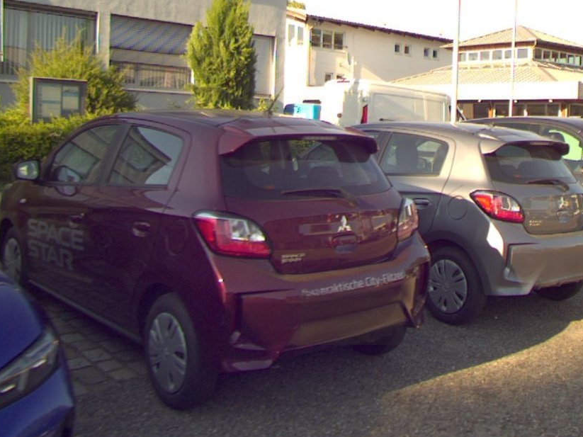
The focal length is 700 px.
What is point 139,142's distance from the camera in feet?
14.2

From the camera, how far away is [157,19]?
1877 cm

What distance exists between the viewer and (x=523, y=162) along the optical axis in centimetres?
538

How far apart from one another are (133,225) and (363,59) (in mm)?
44078

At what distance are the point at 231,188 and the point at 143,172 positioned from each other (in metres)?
0.82

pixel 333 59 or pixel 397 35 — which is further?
pixel 397 35

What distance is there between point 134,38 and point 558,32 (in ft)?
107

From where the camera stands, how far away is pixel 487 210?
5090 millimetres

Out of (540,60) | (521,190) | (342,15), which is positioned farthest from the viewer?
(342,15)

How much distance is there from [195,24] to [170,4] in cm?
363

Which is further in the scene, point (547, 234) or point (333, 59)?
point (333, 59)

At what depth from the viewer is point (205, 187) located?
3.61 m

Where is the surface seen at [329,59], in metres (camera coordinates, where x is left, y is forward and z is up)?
(-2.43, 44.63, 9.89)

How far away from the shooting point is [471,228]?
516 cm

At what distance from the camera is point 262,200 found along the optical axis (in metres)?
3.56

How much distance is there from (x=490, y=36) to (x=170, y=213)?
41116 mm

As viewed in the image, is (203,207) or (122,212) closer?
(203,207)

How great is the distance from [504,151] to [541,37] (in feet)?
121

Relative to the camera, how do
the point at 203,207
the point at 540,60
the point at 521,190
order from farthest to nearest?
1. the point at 540,60
2. the point at 521,190
3. the point at 203,207

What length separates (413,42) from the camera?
49.3 metres

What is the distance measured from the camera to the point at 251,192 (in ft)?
11.6

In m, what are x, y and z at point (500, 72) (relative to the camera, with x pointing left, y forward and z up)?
(-11.65, 38.23, 7.81)

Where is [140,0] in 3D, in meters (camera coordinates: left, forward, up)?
(3.99, 18.25, 5.52)
